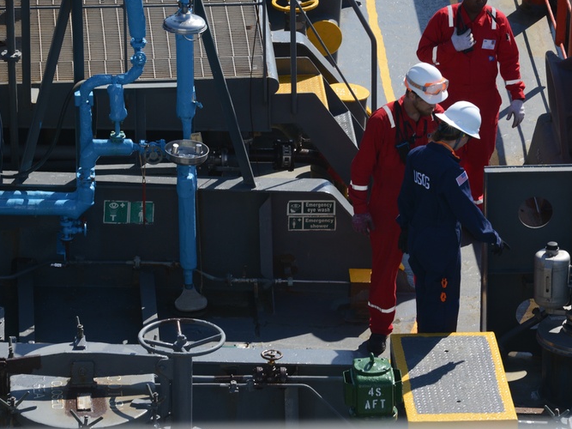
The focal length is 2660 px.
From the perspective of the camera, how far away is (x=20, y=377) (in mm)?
12266

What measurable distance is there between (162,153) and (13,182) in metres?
1.10

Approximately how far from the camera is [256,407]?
43.3 ft

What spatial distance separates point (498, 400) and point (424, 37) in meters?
5.93

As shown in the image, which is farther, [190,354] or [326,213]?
[326,213]

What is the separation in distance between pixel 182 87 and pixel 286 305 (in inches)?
77.1

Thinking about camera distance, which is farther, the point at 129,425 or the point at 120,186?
the point at 120,186

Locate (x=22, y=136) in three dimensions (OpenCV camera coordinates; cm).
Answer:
(-173, -51, 1744)

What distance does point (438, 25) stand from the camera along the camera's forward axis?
1751 cm

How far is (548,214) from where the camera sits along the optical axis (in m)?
17.6

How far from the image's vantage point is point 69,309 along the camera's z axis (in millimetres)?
16233

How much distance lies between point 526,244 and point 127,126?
11.8 feet

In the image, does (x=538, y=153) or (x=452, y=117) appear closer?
(x=452, y=117)

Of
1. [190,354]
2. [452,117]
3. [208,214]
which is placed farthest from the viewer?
[208,214]

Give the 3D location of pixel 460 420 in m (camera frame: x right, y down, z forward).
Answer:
(0.77, 0.91, 11.77)

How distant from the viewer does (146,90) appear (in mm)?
16092

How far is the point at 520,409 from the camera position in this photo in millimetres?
13045

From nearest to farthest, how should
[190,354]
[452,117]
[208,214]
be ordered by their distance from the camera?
[190,354] → [452,117] → [208,214]

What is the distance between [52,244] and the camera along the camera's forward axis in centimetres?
1631

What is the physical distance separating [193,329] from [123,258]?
0.93m

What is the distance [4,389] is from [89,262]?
4.19 metres

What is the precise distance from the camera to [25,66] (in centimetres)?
1637

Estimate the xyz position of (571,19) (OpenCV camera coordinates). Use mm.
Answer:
(2090, -1428, 19469)
